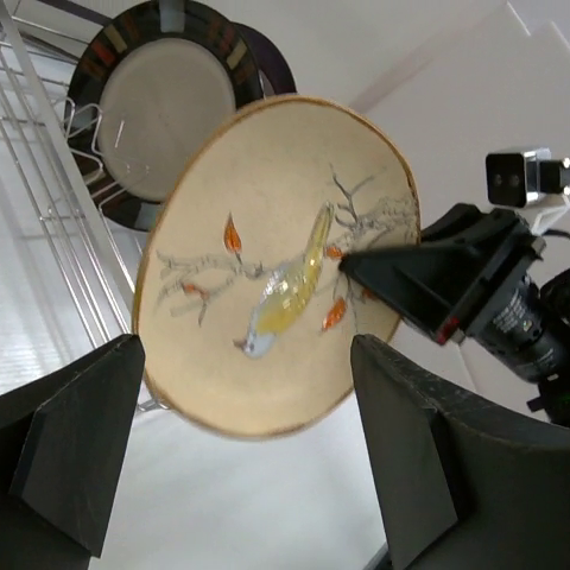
How far ahead of the fingertips is the dark plate at 150,23, measured along the gripper's pointing direction? (Unit: inches) Tell me briefly. Answer: Roughly 15.6 inches.
How far sideways must you move the gripper to be aligned with the dark plate at 150,23? (Unit: inches) Tell me briefly. Answer: 4.0 inches left.
